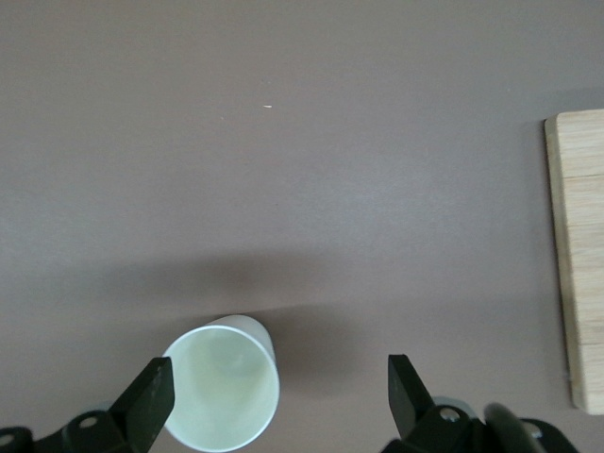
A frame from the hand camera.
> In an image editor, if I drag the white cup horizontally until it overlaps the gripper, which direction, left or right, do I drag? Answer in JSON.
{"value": "right"}
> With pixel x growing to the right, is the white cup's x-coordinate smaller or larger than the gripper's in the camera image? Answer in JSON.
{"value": "smaller"}
